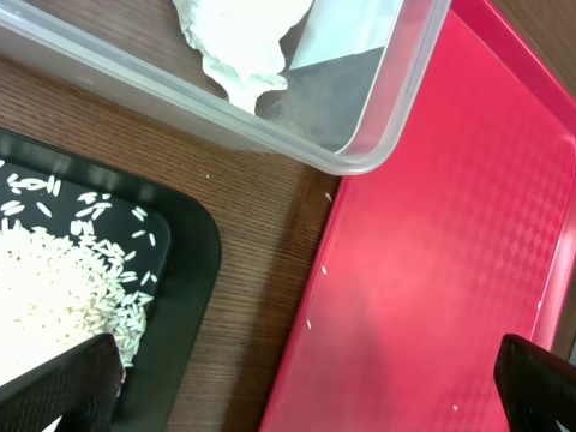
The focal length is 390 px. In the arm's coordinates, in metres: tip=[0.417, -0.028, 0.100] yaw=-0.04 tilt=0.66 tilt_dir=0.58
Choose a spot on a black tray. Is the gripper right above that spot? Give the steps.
Black tray: pixel (192, 265)
Spot straight below the gripper: (216, 288)
Offset right in the picture ≈ -0.005 m
Offset up in the picture ≈ 0.006 m
Picture right, in the arm's axes = (cos(yaw), sin(yaw)) = (cos(-0.04), sin(-0.04)) = (0.999, -0.040)
Picture up, in the arm's axes = (-sin(yaw), cos(yaw)) = (0.040, 0.999)
Move = offset right * picture right + offset up * picture up = -0.005 * (0.999, -0.040) + 0.006 * (0.040, 0.999) = (-0.005, 0.006) m
New position = tip + move = (0.417, -0.028) + (-0.005, 0.006) = (0.412, -0.022) m
Length of the move = sqrt((-0.005)^2 + 0.006^2) = 0.008 m
Lined up (within 0.02 m)? 0.008 < 0.02, so yes
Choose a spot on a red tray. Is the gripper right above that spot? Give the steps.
Red tray: pixel (448, 252)
Spot straight below the gripper: (216, 288)
Offset right in the picture ≈ 0.193 m
Offset up in the picture ≈ -0.011 m, after correcting for the viewing angle (in raw pixels, the point is above the landing spot)
Picture right, in the arm's axes = (cos(yaw), sin(yaw)) = (cos(-0.04), sin(-0.04)) = (0.999, -0.040)
Picture up, in the arm's axes = (-sin(yaw), cos(yaw)) = (0.040, 0.999)
Move = offset right * picture right + offset up * picture up = 0.193 * (0.999, -0.040) + (-0.011) * (0.040, 0.999) = (0.192, -0.019) m
New position = tip + move = (0.417, -0.028) + (0.192, -0.019) = (0.609, -0.047) m
Length of the move = sqrt(0.192^2 + (-0.019)^2) = 0.193 m
Lined up (within 0.02 m)? 0.193 >= 0.02, so no
